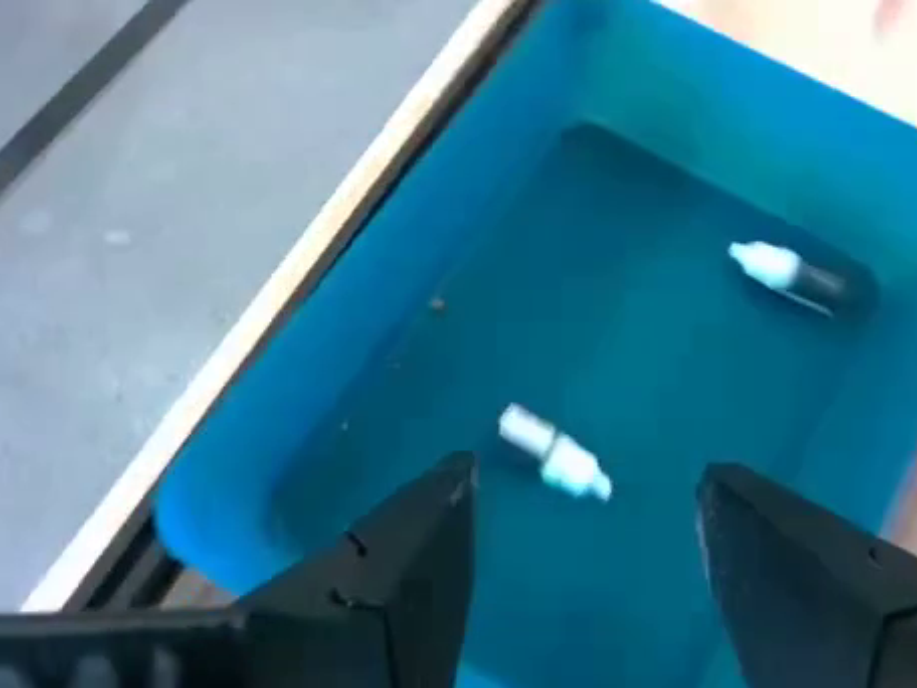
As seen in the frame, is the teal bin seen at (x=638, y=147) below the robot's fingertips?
No.
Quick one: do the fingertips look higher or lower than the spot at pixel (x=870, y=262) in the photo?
The fingertips are lower in the photo.
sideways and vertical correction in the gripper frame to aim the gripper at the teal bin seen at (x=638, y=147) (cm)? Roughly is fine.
Go 4 cm right and 5 cm up.
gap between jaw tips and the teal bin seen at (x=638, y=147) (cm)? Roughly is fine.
I estimate 24 cm.
